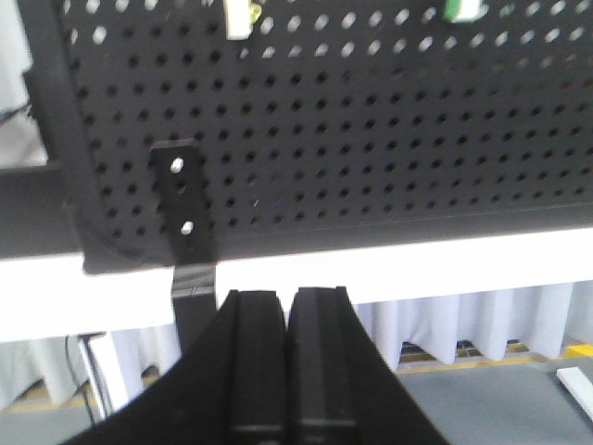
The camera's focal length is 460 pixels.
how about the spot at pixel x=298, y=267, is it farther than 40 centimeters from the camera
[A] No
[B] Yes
A
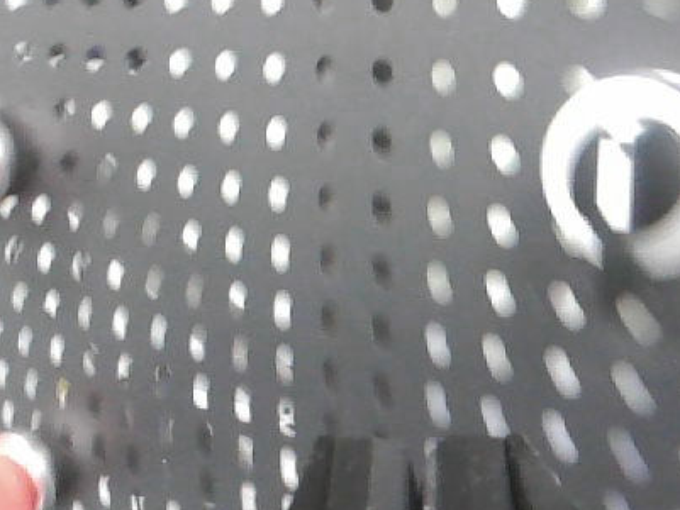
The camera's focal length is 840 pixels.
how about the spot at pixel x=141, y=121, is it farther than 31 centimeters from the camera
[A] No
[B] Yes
A
